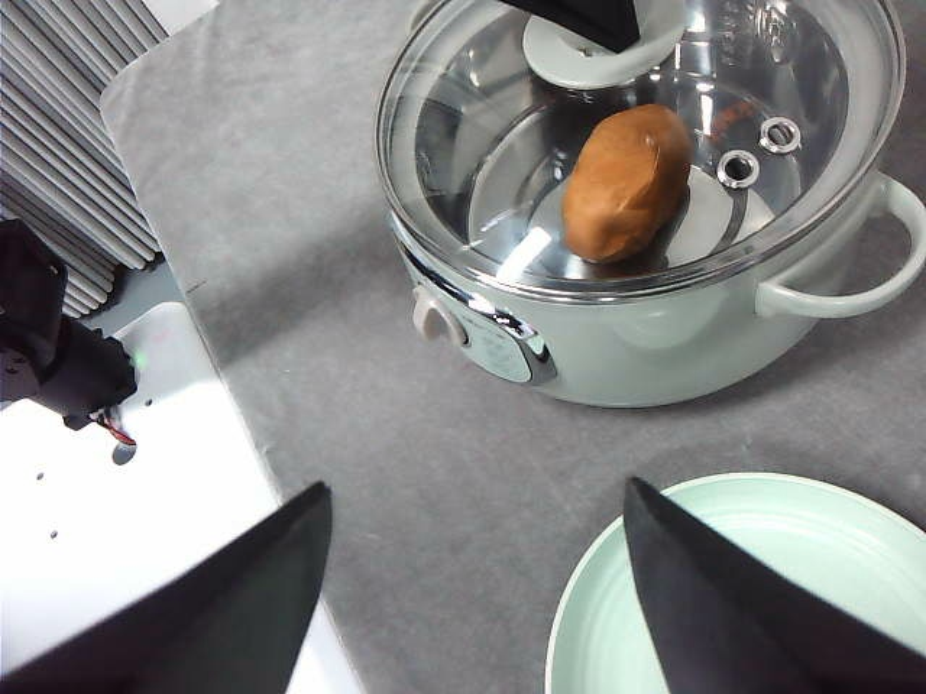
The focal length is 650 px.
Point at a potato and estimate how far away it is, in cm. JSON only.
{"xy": [625, 188], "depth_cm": 32.8}
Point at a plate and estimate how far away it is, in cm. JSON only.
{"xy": [825, 535], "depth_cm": 31.8}
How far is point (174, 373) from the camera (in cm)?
48.4
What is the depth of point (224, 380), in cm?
46.8
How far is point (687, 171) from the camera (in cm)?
36.2
